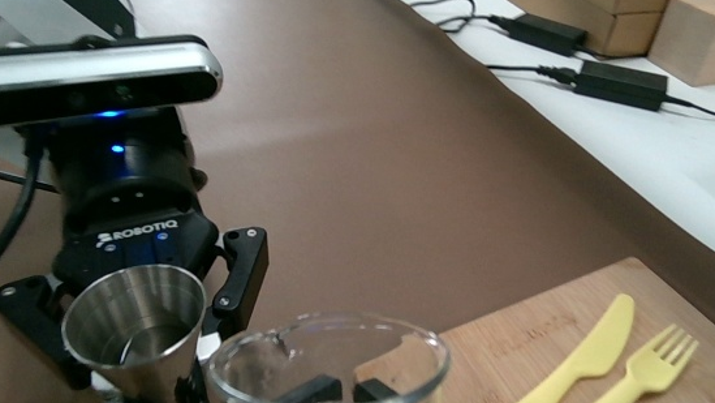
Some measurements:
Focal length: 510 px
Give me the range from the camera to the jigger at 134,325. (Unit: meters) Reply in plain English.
The jigger at 134,325 sits 0.196 m from the camera.
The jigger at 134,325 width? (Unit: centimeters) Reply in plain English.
For the jigger at 134,325, the width is 4.6 cm.
